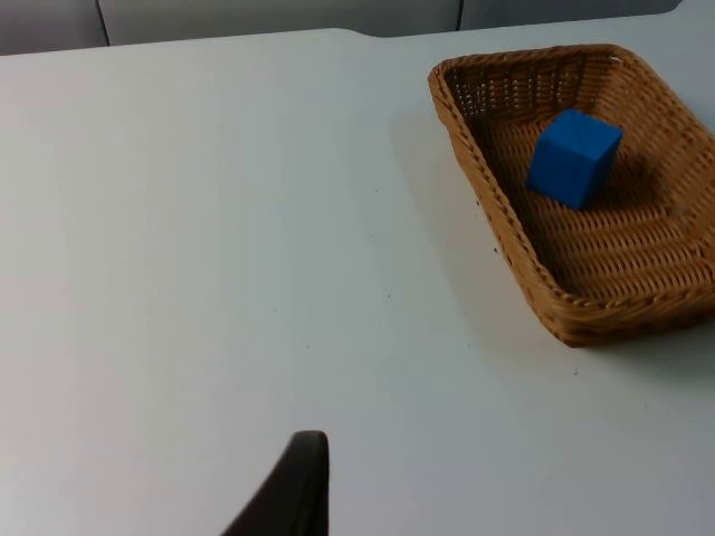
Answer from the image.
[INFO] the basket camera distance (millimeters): 490
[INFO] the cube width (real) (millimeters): 65
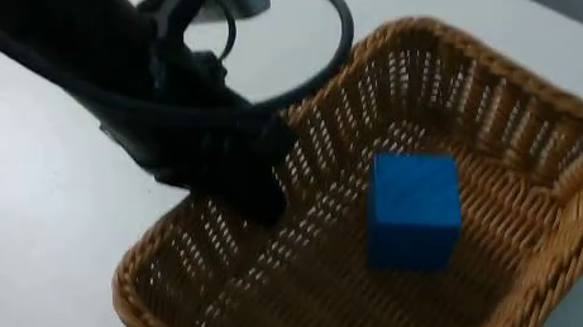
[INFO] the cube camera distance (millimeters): 477
